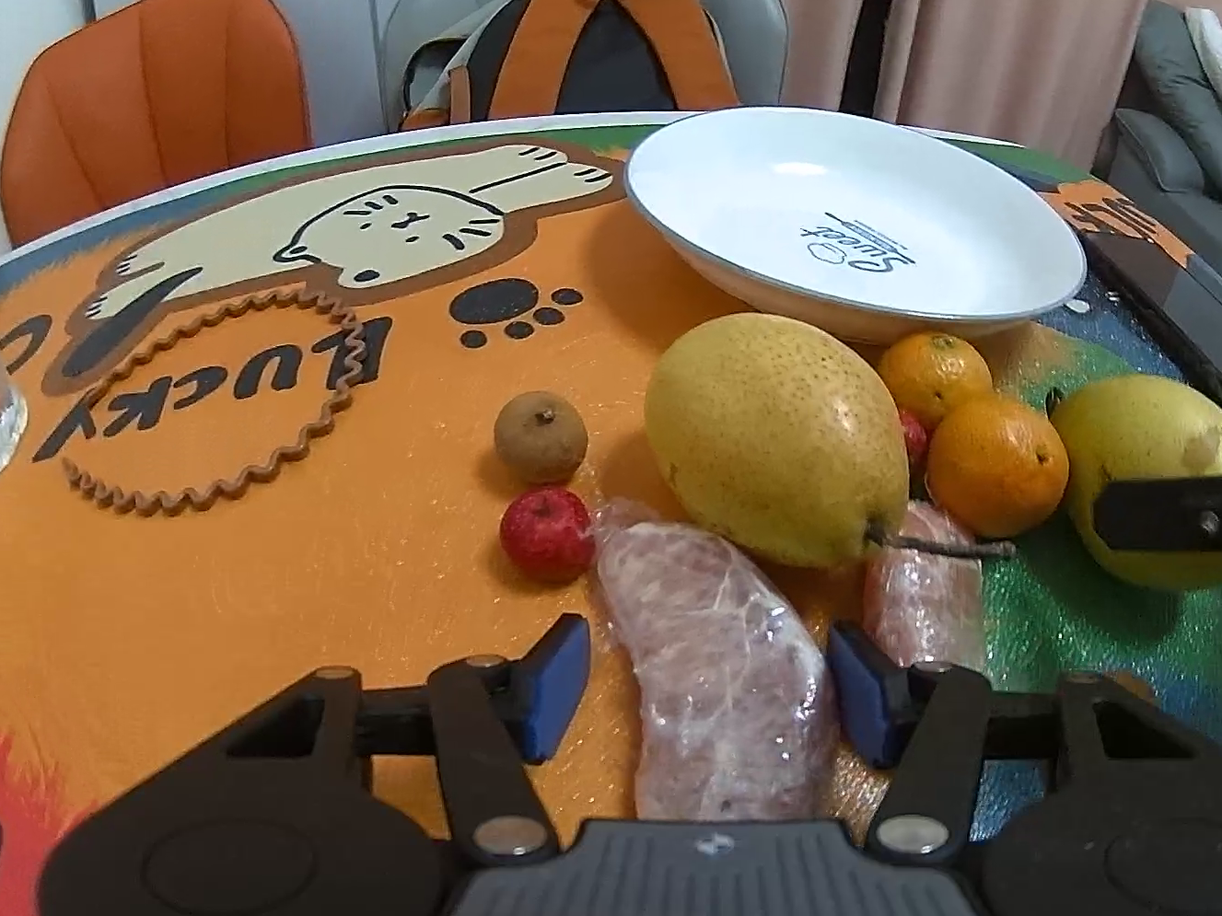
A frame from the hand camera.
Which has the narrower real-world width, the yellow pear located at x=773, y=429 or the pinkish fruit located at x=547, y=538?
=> pinkish fruit
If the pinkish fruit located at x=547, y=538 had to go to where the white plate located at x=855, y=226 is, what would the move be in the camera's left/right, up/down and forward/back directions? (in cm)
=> right by 11.2, up by 13.9, forward by 15.0
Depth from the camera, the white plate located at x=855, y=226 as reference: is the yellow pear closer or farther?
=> closer
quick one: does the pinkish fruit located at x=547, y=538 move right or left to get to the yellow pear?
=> right
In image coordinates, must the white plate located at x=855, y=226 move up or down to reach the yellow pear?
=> down
